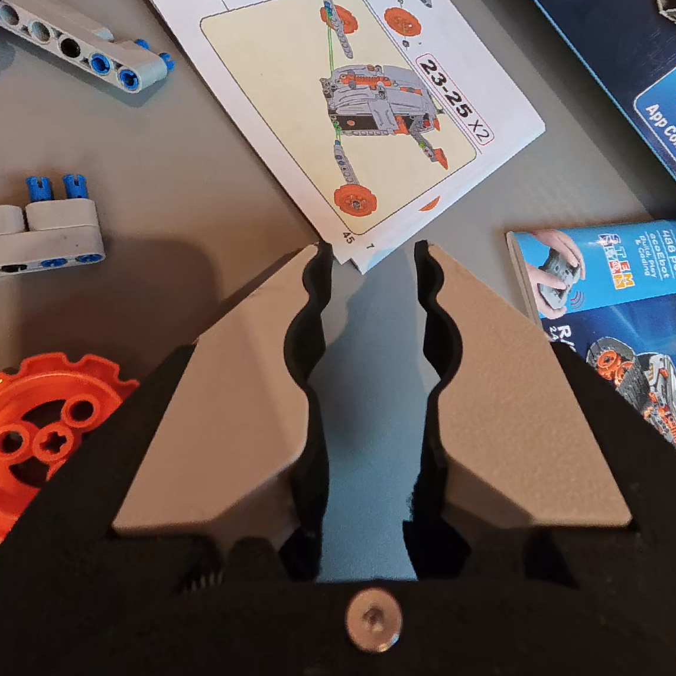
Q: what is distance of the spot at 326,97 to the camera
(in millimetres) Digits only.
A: 166
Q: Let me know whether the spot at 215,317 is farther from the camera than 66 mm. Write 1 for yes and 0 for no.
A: 1
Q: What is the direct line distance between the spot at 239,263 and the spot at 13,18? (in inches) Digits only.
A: 3.5
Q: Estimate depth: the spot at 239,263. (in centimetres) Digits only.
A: 14.7
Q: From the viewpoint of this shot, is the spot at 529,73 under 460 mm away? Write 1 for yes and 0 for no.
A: 1
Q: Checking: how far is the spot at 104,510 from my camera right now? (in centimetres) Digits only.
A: 7.1
